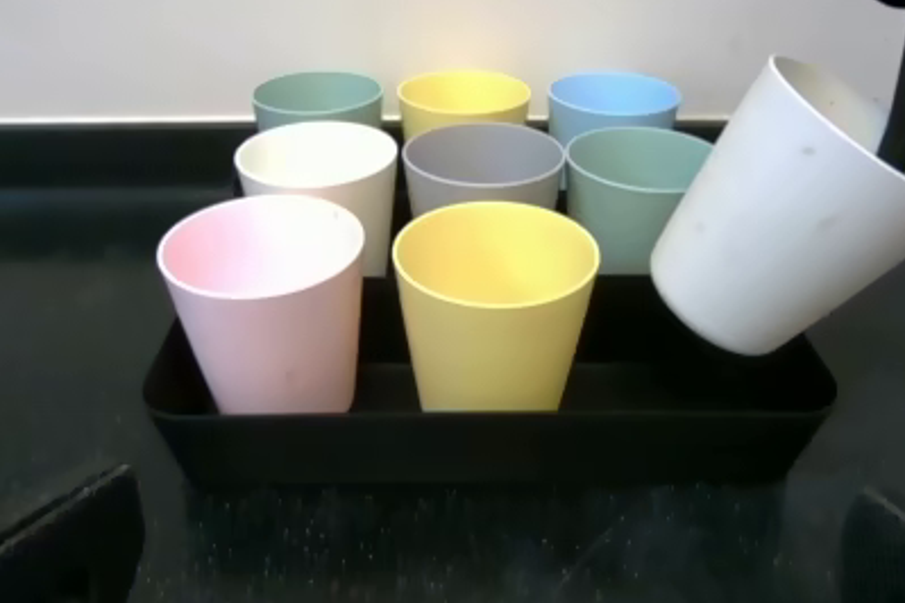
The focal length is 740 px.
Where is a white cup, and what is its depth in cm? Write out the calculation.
Position in the image: (804, 211)
Endpoints: (704, 164), (876, 278)
Size in pixels = √((876 − 704)² + (278 − 164)²) = 206 px
Physical size ≈ 6.2 cm
Distance from the camera = focal length × physical size / size in pixels = 740 × 6.2 / 206 = 22.3 cm
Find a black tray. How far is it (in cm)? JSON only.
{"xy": [491, 440], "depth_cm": 27.0}
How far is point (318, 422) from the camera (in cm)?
26.2
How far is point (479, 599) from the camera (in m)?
0.248
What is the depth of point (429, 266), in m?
0.286
